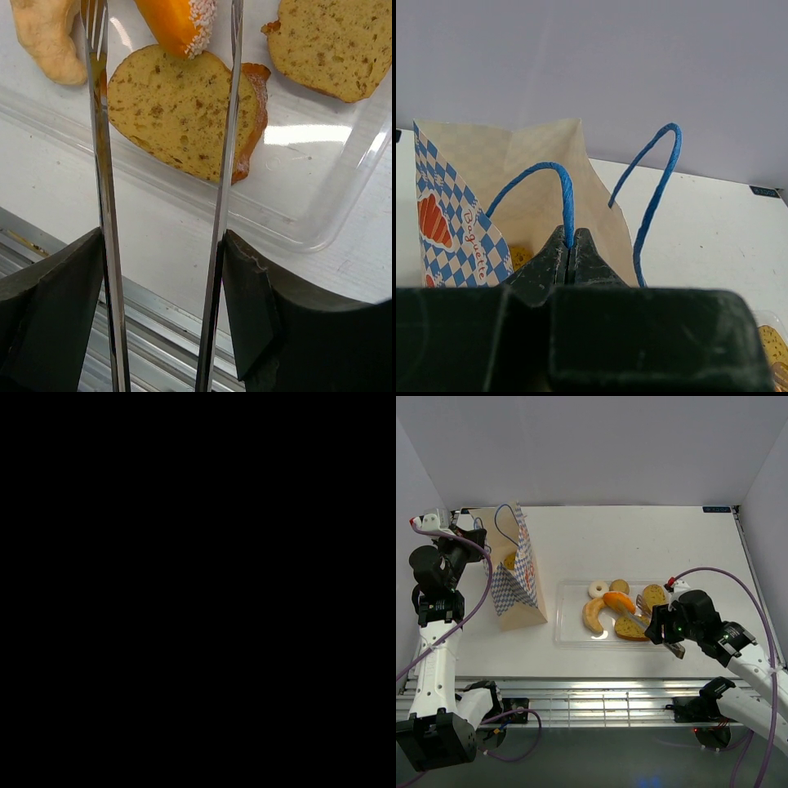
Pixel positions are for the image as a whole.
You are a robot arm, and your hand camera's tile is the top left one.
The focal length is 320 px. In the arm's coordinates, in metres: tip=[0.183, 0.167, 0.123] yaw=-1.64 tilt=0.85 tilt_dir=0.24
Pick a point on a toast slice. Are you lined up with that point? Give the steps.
Toast slice: pixel (177, 122)
Where the gripper would land if lowered straight down: (213, 209)
Gap right in the picture ≈ -0.021 m
Gap up in the picture ≈ 0.064 m
Picture right, in the arm's axes = (cos(yaw), sin(yaw)) = (cos(-1.64), sin(-1.64)) = (-0.069, -0.998)
Picture up, in the arm's axes = (-sin(yaw), cos(yaw)) = (0.998, -0.069)
Move = gap right · picture right + gap up · picture up = -0.021 · (-0.069, -0.998) + 0.064 · (0.998, -0.069) = (0.065, 0.017) m
Target = tip + move = (0.183, 0.167) + (0.065, 0.017) = (0.248, 0.184) m
Distance to move = √(0.065² + 0.017²) = 0.067 m
Lined up (within 0.02 m)? 0.067 ≥ 0.02, so no
